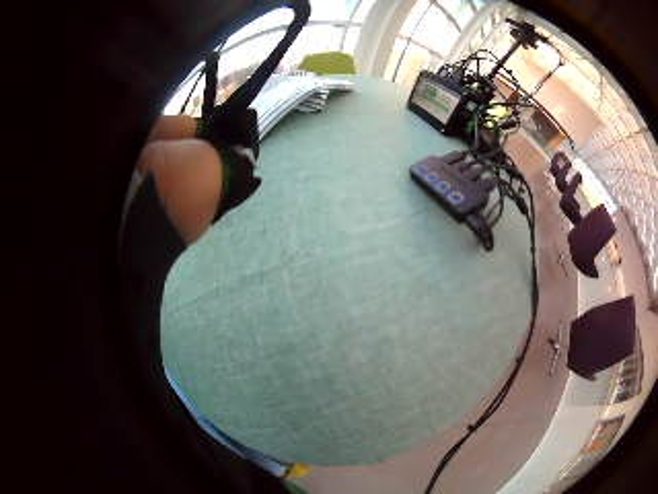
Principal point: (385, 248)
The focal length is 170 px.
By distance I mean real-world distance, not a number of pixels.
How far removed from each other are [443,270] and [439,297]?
2.6 cm

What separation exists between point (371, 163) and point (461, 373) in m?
0.247

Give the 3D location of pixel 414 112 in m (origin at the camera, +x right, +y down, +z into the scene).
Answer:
(0.064, -0.309, 0.295)

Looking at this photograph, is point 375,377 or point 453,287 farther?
point 453,287

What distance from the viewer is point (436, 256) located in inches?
6.24

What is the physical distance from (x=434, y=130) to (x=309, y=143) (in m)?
0.244

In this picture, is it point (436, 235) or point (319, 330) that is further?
point (436, 235)

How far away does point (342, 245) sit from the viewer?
0.141 meters

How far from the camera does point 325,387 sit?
3.65 inches

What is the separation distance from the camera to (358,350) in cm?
11.1

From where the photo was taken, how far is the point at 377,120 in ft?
0.798

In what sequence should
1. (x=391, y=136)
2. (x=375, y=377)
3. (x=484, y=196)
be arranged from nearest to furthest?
(x=375, y=377), (x=484, y=196), (x=391, y=136)

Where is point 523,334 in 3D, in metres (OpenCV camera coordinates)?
(0.176, 0.110, 0.149)

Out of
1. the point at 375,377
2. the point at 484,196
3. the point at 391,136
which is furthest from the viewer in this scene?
the point at 391,136

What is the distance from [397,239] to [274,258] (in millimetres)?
110

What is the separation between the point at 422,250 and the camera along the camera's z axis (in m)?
0.157

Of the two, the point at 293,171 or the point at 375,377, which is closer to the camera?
the point at 375,377

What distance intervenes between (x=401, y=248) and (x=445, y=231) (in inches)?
2.19

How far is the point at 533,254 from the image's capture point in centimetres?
17.7

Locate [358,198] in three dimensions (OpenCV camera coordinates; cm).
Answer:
(-2.7, -5.0, 16.3)

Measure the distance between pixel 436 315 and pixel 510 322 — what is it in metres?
0.109

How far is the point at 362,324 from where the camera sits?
12.0 centimetres

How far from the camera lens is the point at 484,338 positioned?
137mm
